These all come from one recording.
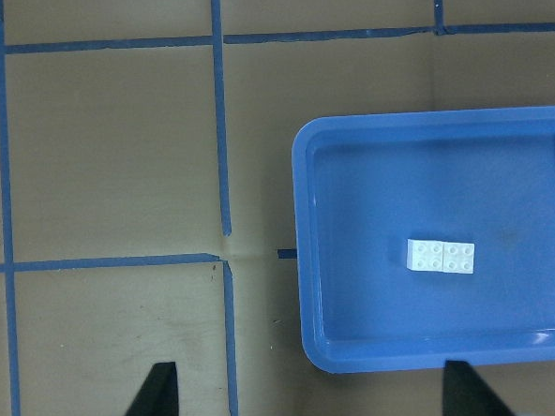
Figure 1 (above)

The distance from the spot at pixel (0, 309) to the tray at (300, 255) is 33.9 centimetres.
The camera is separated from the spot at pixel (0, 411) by 48.2 centimetres.
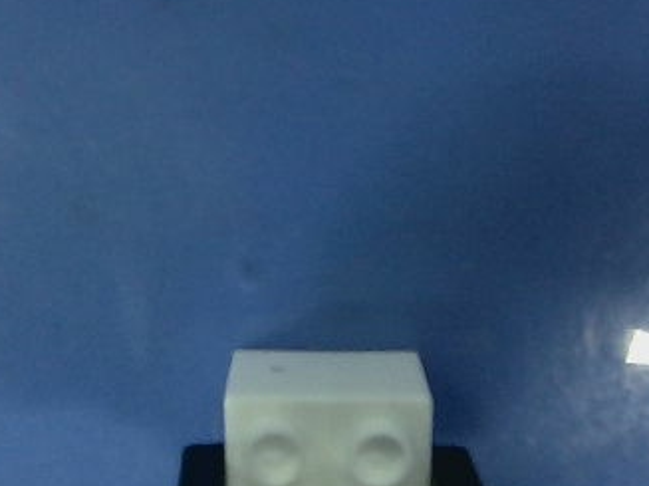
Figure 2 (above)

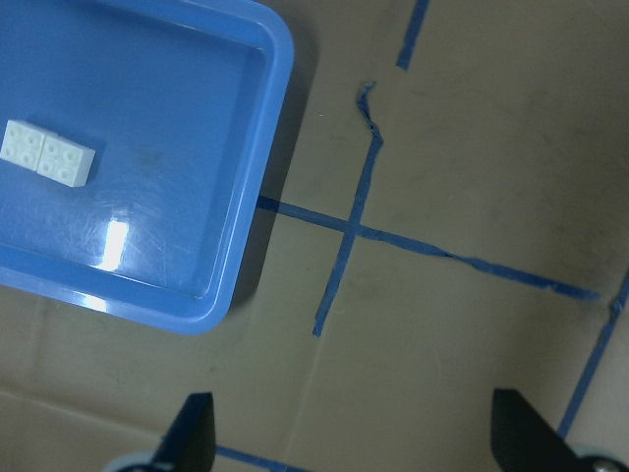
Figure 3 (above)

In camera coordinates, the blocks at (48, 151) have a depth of 36.6 centimetres.
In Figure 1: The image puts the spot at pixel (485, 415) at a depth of 11.5 centimetres.
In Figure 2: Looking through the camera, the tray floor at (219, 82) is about 14.6 centimetres away.
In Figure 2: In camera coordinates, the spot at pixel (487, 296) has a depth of 15.5 centimetres.
